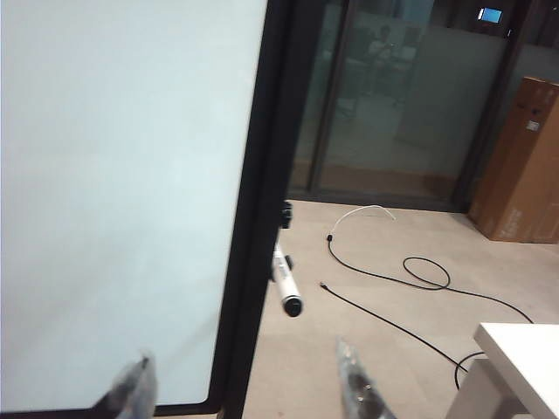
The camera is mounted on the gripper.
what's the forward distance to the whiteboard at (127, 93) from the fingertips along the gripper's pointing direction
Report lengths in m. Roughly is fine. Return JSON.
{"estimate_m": 0.20}

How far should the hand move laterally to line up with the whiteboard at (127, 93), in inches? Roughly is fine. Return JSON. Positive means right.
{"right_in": -4}

